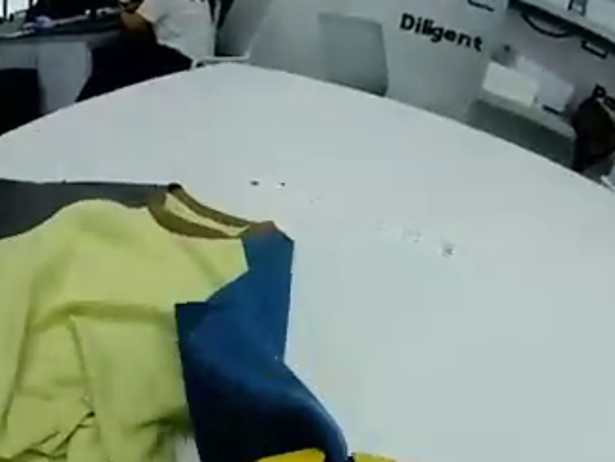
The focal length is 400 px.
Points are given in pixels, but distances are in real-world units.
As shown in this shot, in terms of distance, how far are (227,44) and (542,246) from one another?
1.96m

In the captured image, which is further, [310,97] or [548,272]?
[310,97]

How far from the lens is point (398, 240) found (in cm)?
40.5

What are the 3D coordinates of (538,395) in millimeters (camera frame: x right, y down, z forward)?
(181, 126, 255)

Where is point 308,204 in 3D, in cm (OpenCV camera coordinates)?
(0.1, -2.9, 43.5)

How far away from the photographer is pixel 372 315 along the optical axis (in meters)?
0.31

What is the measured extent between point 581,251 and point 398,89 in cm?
220.1

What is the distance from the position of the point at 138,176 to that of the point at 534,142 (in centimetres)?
204.4

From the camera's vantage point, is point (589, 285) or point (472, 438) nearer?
point (472, 438)

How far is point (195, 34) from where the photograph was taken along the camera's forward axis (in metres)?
1.77

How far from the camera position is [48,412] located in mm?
188

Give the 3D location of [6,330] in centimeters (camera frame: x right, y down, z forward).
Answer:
(-22.7, 6.7, 22.8)

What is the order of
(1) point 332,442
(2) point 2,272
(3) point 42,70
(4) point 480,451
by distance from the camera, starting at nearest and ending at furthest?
(1) point 332,442, (4) point 480,451, (2) point 2,272, (3) point 42,70

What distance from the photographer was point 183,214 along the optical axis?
1.248 ft

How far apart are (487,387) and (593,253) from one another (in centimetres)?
36.1

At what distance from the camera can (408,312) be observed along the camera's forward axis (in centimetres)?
31.7

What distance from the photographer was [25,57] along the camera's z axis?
182.6cm

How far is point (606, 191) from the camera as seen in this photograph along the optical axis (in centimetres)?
74.8

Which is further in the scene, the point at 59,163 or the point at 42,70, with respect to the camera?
the point at 42,70

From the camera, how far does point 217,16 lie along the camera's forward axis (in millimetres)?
1977

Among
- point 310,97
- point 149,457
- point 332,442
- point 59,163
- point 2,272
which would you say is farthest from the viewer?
point 310,97

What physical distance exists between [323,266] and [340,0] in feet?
7.62

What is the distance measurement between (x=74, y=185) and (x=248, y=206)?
8.24 inches
